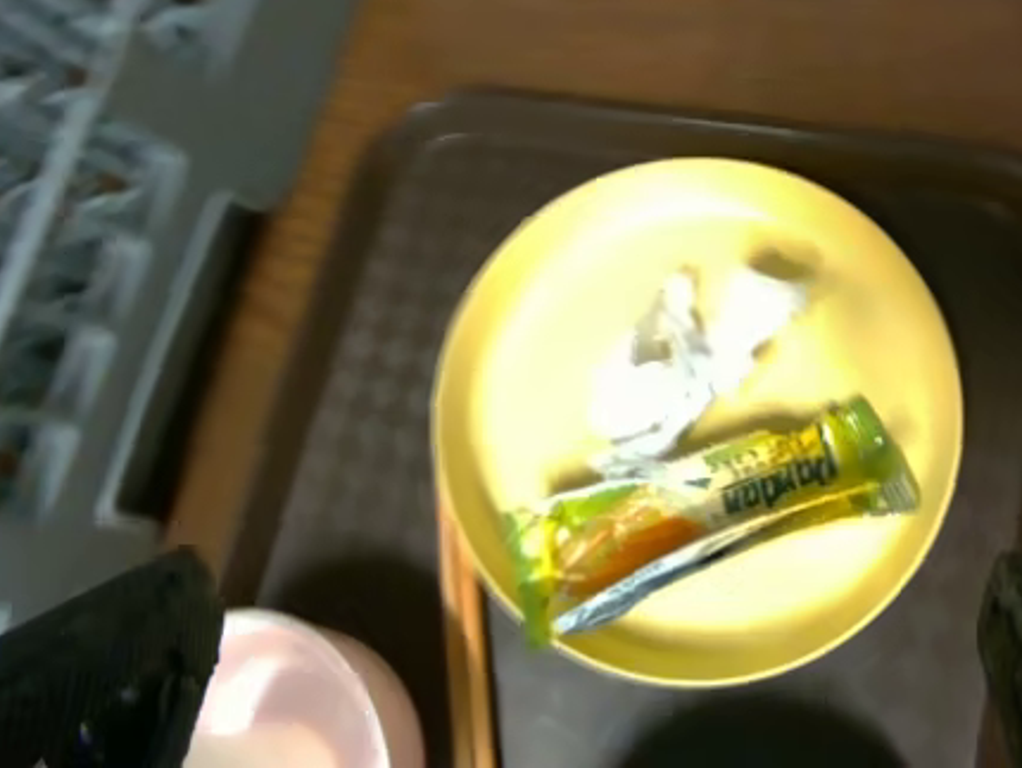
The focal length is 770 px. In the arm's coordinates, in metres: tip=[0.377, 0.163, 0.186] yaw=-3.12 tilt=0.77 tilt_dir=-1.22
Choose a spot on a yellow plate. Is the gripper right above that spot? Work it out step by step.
Yellow plate: pixel (547, 319)
Going straight down, the gripper lands at: (748, 587)
Gap right in the picture ≈ -0.070 m
Gap up in the picture ≈ 0.098 m
Picture right, in the arm's axes = (cos(yaw), sin(yaw)) = (cos(-3.12), sin(-3.12)) = (-1.000, -0.022)
Picture up, in the arm's axes = (-sin(yaw), cos(yaw)) = (0.022, -1.000)
Move = gap right * picture right + gap up * picture up = -0.070 * (-1.000, -0.022) + 0.098 * (0.022, -1.000) = (0.072, -0.096) m
New position = tip + move = (0.377, 0.163) + (0.072, -0.096) = (0.449, 0.067) m
Distance to move = sqrt(0.072^2 + (-0.096)^2) = 0.120 m
Lined up (within 0.02 m)? 0.120 >= 0.02, so no
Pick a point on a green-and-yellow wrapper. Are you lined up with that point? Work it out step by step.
Green-and-yellow wrapper: pixel (716, 505)
Going straight down, the gripper lands at: (748, 587)
Gap right in the picture ≈ -0.007 m
Gap up in the picture ≈ 0.026 m
Picture right, in the arm's axes = (cos(yaw), sin(yaw)) = (cos(-3.12), sin(-3.12)) = (-1.000, -0.022)
Picture up, in the arm's axes = (-sin(yaw), cos(yaw)) = (0.022, -1.000)
Move = gap right * picture right + gap up * picture up = -0.007 * (-1.000, -0.022) + 0.026 * (0.022, -1.000) = (0.008, -0.026) m
New position = tip + move = (0.377, 0.163) + (0.008, -0.026) = (0.385, 0.137) m
Distance to move = sqrt(0.008^2 + (-0.026)^2) = 0.027 m
Lined up (within 0.02 m)? 0.027 >= 0.02, so no
